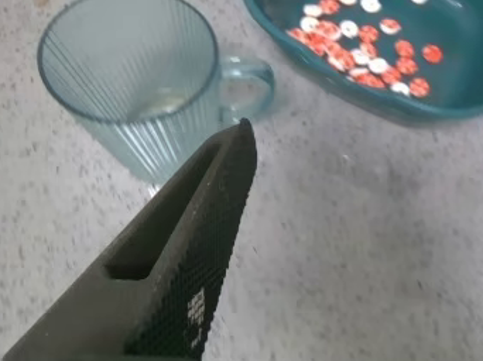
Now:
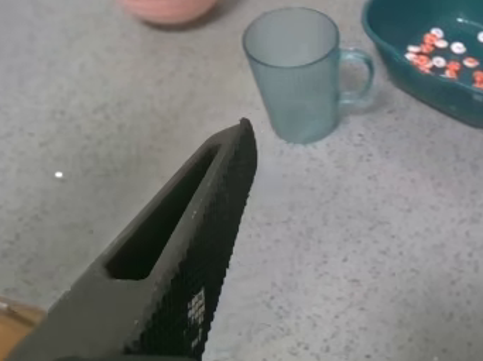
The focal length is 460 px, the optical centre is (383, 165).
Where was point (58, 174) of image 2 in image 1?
out of view
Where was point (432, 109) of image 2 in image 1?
[350, 103]
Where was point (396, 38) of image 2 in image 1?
[289, 2]
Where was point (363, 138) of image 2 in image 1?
[264, 162]
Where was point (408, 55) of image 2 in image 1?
[307, 23]
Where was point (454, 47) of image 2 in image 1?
[364, 3]
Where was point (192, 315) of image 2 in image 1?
on the gripper
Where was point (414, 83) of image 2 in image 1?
[329, 82]
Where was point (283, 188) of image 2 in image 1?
hidden
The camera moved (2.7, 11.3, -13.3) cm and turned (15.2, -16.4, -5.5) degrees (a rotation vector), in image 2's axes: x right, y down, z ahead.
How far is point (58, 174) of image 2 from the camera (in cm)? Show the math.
Same point in image 1: out of view, so can't triangulate
Depth by eye ≈ 43.4 cm
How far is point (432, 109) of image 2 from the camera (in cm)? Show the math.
Same point in image 1: (350, 103)
Lens distortion: small
Corrected for the turn = (350, 103) rotated by (-15.2, 16.4, 5.5) degrees = (484, 230)
Shift in y = 230 − 109 = 121 px
Pixels from centre = 230 − 165 = 65 px
Depth = (focal length × move down − pixels from centre × move ahead) / shift = (460 × 11.3 − 65 × (-13.3)) / 121 = (5198 − (-864.5)) / 121 = 6062.5 / 121 = 50.1 cm
